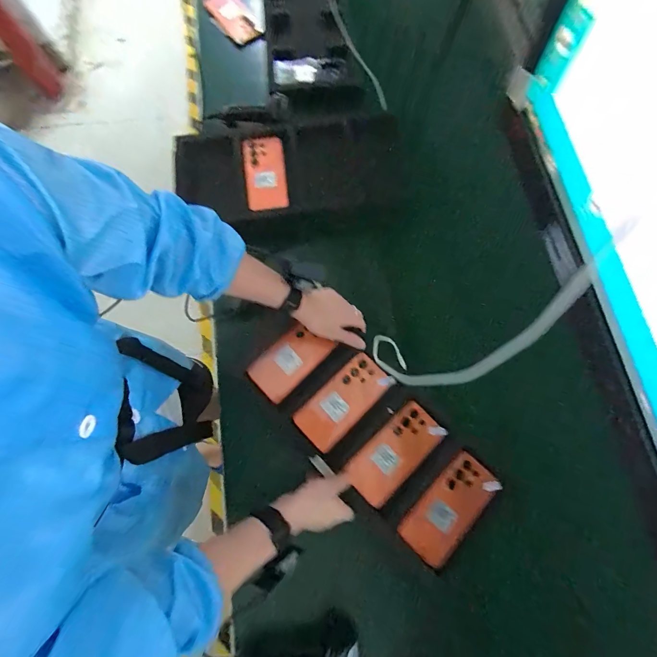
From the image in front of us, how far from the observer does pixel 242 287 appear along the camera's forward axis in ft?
1.624

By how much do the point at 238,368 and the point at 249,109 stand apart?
21.89 inches

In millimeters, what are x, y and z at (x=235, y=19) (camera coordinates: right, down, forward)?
(-233, -773, 878)

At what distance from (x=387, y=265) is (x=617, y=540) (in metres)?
0.543

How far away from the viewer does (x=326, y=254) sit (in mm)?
741

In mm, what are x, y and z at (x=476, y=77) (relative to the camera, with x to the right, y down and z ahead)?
(475, -807, 1124)

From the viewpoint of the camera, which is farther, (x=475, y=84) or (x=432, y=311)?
(x=475, y=84)

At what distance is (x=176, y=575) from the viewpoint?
349 millimetres

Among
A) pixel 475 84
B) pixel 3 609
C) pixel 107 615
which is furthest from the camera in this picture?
pixel 475 84

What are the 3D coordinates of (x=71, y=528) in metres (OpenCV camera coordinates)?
(-0.212, 0.165, 0.289)

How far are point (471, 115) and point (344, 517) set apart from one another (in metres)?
1.301

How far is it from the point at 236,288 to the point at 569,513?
58.0 cm

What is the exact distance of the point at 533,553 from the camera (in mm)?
514

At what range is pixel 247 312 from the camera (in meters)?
0.687

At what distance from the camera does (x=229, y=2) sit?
2.973 ft

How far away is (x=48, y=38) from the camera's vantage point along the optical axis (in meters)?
1.549

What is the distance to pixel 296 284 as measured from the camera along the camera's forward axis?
1.633 feet

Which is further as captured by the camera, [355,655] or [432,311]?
[432,311]

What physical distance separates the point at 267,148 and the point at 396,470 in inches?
26.70

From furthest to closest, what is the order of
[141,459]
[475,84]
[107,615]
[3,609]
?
1. [475,84]
2. [141,459]
3. [107,615]
4. [3,609]

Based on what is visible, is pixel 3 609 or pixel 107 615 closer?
pixel 3 609

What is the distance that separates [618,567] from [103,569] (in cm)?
61.4

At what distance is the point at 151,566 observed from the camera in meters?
0.357
